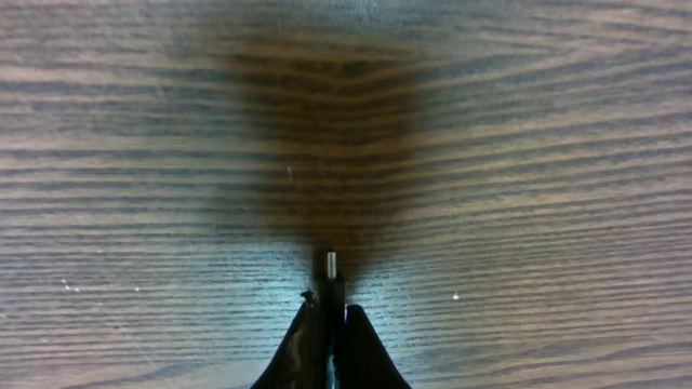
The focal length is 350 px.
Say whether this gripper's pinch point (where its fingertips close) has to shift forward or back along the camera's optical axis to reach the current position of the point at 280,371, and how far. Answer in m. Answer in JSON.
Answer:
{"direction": "back", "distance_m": 0.034}

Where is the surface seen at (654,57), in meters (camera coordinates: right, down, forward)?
(0.075, -0.033, 0.084)

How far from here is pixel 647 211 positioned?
0.100 metres

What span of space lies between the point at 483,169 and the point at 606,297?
64mm

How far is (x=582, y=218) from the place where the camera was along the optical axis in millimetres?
100

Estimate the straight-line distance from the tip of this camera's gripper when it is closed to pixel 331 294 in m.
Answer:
0.010

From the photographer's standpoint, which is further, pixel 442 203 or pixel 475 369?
pixel 475 369

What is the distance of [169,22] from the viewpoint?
0.077 metres

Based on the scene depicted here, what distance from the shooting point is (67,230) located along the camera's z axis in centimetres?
9.6

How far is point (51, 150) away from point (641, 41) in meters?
0.146

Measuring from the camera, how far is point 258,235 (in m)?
0.098

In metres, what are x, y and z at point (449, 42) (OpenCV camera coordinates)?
(0.025, -0.035, 0.081)

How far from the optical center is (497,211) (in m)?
0.098

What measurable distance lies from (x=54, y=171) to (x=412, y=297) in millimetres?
105

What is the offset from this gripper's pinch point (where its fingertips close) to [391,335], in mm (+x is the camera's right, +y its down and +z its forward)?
(16, 11, 19)

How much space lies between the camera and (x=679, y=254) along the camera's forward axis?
0.346 ft

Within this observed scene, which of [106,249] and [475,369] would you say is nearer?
[106,249]

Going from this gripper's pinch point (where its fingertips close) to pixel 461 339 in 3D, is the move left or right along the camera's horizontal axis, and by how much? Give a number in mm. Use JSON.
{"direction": "right", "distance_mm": 39}

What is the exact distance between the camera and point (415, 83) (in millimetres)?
84

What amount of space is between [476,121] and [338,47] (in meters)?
0.039

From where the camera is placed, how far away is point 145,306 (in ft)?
0.348

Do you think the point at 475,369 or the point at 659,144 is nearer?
the point at 659,144

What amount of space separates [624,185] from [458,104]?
2.13 inches

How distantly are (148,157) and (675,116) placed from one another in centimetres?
13.5

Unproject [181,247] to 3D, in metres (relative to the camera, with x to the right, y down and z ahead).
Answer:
(-0.046, 0.016, 0.099)
